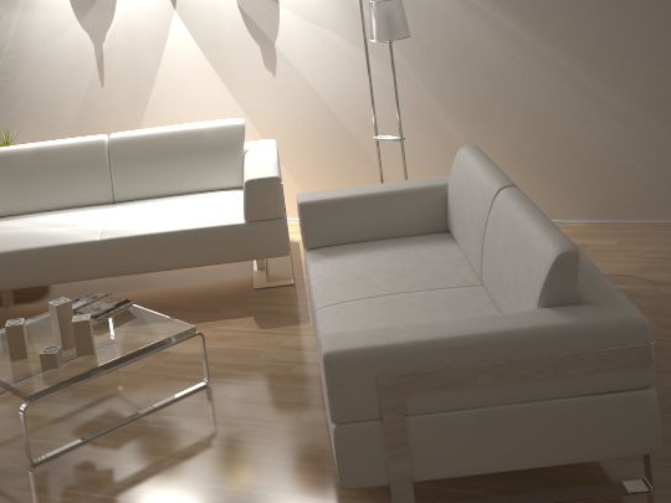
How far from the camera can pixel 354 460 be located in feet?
10.4

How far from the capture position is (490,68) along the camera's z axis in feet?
18.9

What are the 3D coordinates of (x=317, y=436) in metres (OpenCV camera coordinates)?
(-0.07, 0.62, 3.92)

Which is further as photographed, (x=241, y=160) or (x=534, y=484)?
(x=241, y=160)

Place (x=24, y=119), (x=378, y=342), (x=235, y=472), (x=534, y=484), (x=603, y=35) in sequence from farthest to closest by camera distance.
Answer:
(x=24, y=119) > (x=603, y=35) > (x=235, y=472) > (x=534, y=484) > (x=378, y=342)

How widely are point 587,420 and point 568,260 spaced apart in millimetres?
429

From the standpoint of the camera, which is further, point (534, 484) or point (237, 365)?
point (237, 365)

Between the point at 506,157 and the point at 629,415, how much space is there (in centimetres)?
286

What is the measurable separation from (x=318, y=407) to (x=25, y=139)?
3.69 m

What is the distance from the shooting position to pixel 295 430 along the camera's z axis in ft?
13.1

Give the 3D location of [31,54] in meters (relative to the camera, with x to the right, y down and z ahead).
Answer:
(-1.94, -1.24, 6.76)

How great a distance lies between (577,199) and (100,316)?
2.66 m

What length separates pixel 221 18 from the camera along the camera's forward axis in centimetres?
621

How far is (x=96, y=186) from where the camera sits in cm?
566

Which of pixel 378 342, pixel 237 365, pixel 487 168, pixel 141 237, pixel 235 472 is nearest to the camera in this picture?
pixel 378 342

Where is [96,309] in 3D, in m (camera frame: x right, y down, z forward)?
(-0.97, 0.24, 4.47)

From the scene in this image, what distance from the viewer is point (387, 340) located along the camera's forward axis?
123 inches

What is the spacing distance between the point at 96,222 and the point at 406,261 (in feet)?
5.84

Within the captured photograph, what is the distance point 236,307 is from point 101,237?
2.34ft

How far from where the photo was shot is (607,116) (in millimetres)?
5634

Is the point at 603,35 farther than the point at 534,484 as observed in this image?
Yes

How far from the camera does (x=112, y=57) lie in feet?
21.5

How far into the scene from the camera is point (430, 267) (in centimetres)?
421
